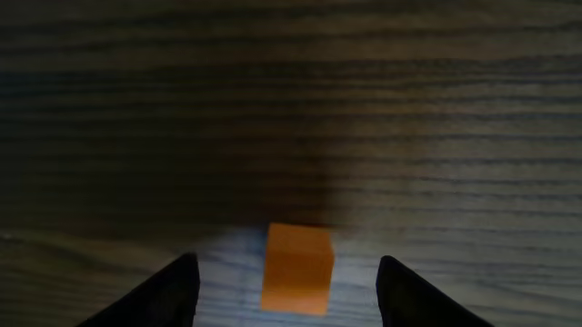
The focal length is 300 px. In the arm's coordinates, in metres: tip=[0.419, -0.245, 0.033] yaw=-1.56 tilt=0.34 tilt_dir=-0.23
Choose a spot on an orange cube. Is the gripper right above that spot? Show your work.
Orange cube: pixel (297, 273)
Going straight down, the gripper lands at: (284, 257)
Offset right in the image: about 0.005 m
Offset up in the image: about -0.006 m
Image right, in the arm's axes = (cos(yaw), sin(yaw)) = (cos(-1.56), sin(-1.56)) = (0.011, -1.000)
Image up, in the arm's axes = (-sin(yaw), cos(yaw)) = (1.000, 0.011)
Move = offset right * image right + offset up * image up = 0.005 * (0.011, -1.000) + (-0.006) * (1.000, 0.011) = (-0.006, -0.005) m
New position = tip + move = (0.419, -0.245) + (-0.006, -0.005) = (0.413, -0.250) m
Length of the move = sqrt((-0.006)^2 + (-0.005)^2) = 0.008 m
Lined up (within 0.02 m)? 0.008 < 0.02, so yes
